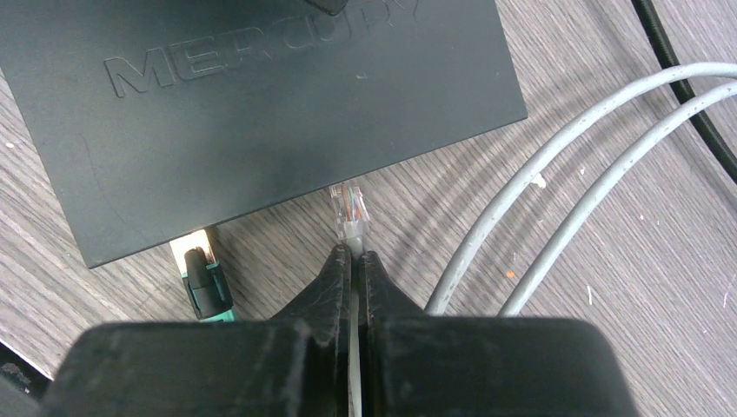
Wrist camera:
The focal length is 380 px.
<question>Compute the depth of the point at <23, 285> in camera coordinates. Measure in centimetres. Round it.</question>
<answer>Approx. 12 cm.</answer>
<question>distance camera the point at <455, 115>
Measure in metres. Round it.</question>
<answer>Approx. 0.14 m.</answer>
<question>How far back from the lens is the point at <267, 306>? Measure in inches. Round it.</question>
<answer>Approx. 6 in.</answer>
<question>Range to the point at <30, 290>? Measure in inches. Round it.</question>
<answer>Approx. 5 in.</answer>
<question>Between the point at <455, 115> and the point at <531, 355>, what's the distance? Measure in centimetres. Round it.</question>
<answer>Approx. 12 cm.</answer>
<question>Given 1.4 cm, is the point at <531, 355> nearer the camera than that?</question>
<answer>No.</answer>
